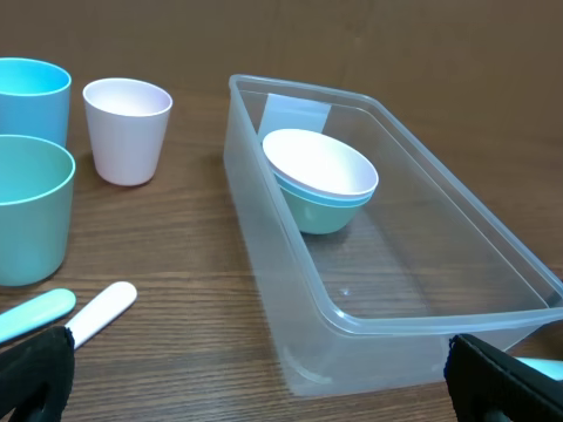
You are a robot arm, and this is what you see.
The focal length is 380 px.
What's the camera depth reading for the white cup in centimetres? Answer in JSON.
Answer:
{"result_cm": 34.2}
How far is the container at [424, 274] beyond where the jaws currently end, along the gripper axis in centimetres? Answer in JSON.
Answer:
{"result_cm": 22.9}
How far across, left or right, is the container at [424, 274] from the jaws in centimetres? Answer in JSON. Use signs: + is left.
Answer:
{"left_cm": -15.4}
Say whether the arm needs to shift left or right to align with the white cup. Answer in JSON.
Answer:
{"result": "left"}
